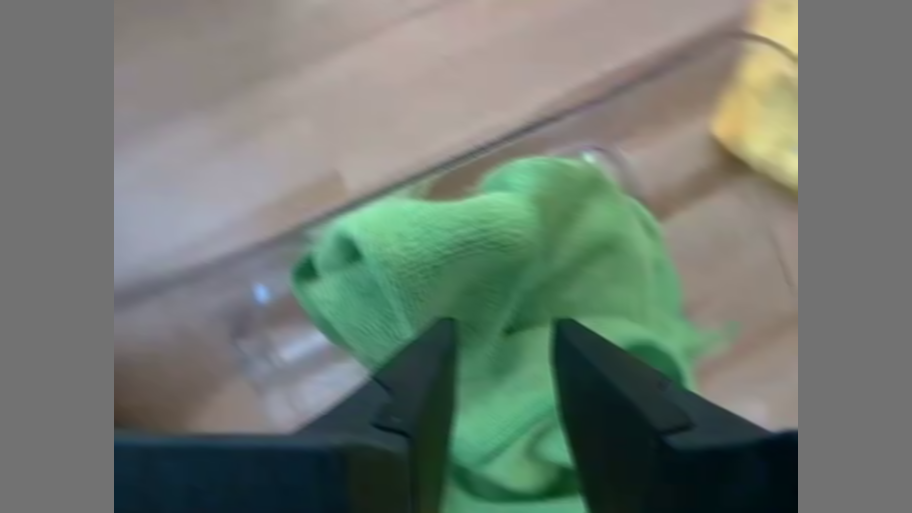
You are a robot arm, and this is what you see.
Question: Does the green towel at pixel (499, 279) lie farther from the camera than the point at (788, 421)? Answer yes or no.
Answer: no

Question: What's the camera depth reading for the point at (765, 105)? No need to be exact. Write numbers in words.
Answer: two hundred sixty-four millimetres

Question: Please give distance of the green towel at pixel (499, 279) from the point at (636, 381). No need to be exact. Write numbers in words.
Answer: eighty-seven millimetres

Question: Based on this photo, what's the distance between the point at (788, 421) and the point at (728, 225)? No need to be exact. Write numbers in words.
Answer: one hundred thirty-two millimetres

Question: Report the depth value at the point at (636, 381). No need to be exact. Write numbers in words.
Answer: seventy-three millimetres

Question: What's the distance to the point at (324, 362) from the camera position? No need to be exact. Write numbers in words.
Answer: two hundred forty-two millimetres

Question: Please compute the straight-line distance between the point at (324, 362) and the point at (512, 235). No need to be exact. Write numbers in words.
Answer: one hundred forty millimetres

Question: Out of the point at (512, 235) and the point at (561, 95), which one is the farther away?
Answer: the point at (561, 95)

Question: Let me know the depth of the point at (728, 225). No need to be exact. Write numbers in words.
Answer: two hundred seventy-three millimetres

